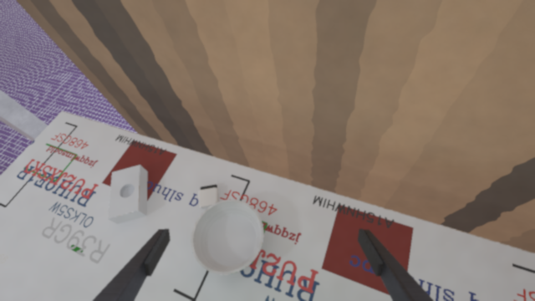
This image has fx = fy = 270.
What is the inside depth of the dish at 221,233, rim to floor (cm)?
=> 2.5 centimeters.
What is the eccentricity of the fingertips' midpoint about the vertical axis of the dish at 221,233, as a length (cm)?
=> 8.5 centimeters.
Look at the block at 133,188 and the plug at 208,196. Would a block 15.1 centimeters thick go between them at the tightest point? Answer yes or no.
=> No.
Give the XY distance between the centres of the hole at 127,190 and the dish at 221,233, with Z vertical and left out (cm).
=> 16.9 centimeters.
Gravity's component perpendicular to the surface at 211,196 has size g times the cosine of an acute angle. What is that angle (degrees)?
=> 2°.
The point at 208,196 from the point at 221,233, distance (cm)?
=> 5.6 centimeters.
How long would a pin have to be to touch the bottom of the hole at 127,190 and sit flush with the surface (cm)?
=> 0.7 centimeters.
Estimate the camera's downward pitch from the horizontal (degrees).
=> 57°.
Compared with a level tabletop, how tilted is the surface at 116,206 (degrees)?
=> 0°.
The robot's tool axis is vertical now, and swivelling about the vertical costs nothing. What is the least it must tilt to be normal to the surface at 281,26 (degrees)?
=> 90°.
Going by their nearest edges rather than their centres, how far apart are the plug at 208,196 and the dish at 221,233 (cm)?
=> 1.4 centimeters.
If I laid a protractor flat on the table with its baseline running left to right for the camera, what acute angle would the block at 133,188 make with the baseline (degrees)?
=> 77°.
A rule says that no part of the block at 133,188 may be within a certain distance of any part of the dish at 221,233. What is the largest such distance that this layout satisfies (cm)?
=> 9.0 centimeters.
